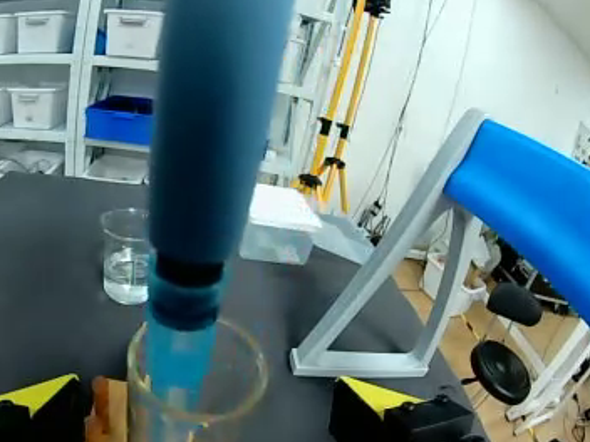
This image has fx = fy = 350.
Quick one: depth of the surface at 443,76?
Approximately 237.9cm

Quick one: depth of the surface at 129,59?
Approximately 139.5cm

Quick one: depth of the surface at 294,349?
Approximately 32.9cm

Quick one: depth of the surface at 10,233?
Approximately 35.5cm

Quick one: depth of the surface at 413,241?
Approximately 27.1cm

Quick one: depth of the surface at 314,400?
Approximately 29.1cm

